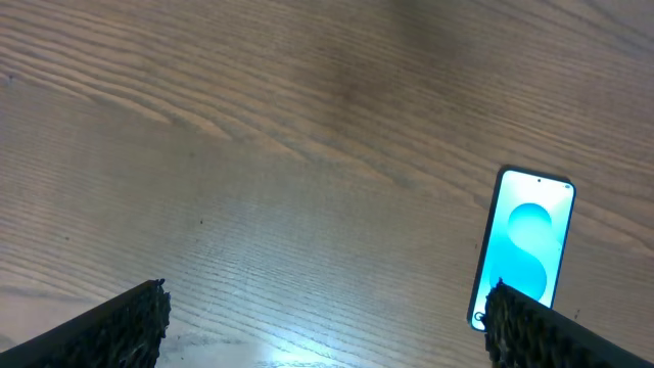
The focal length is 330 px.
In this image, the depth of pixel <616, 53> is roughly 331 mm.
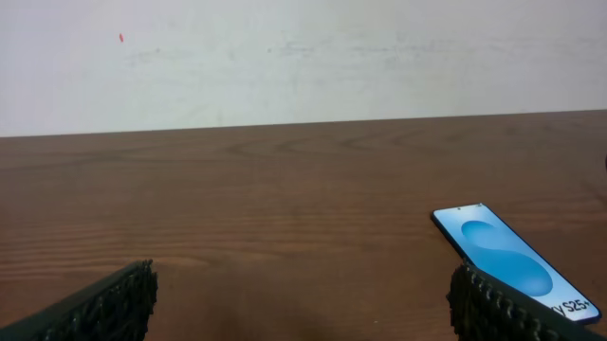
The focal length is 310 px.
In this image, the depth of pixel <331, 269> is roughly 307 mm.
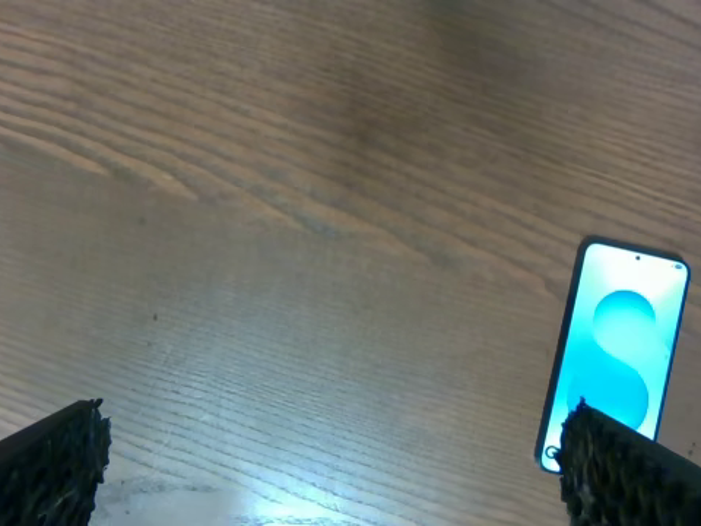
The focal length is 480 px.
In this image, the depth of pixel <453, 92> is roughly 325 mm.
